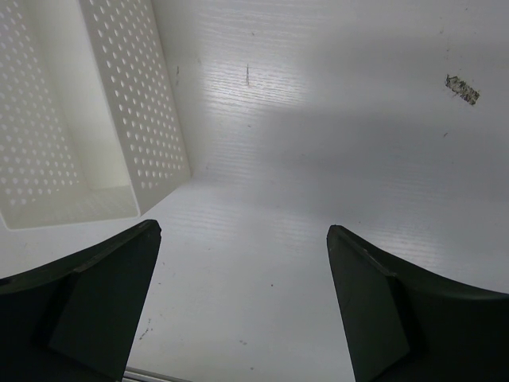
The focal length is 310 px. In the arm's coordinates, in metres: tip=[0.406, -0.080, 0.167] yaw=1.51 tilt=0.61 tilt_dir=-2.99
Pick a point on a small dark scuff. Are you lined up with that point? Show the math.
Small dark scuff: at (455, 83)
Spot straight below the gripper: (272, 166)
Error right in the image ≈ 0.146 m
Error up in the image ≈ 0.073 m
Image right, in the arm's axes = (cos(yaw), sin(yaw)) = (cos(1.51), sin(1.51)) = (0.061, 0.998)
Image up, in the arm's axes = (-sin(yaw), cos(yaw)) = (-0.998, 0.061)
Move = error right × image right + error up × image up = 0.146 × (0.061, 0.998) + 0.073 × (-0.998, 0.061) = (-0.064, 0.150) m
Goal = tip + move = (0.406, -0.080) + (-0.064, 0.150) = (0.342, 0.070) m
Length of the move = √((-0.064)² + 0.150²) = 0.163 m
Lined up (within 0.02 m)? 0.163 ≥ 0.02, so no
